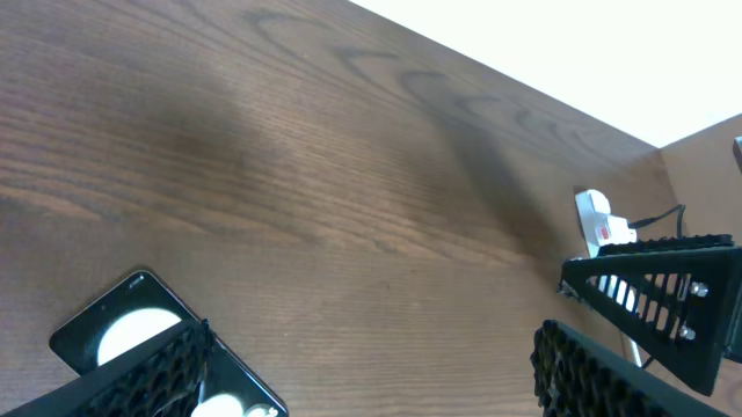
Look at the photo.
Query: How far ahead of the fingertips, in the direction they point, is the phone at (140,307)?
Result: Roughly 138 millimeters
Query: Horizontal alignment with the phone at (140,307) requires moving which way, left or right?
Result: Left
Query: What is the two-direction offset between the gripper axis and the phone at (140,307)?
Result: 167 millimeters left; 110 millimeters down
